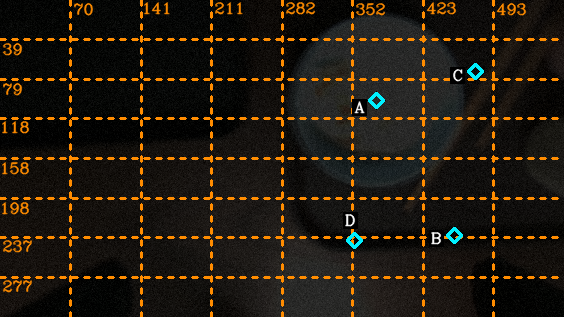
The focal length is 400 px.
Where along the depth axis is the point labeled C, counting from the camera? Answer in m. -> 0.316
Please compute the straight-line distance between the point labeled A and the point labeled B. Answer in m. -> 0.138
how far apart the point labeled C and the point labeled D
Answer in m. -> 0.173
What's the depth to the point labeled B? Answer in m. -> 0.337
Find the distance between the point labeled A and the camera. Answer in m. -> 0.305
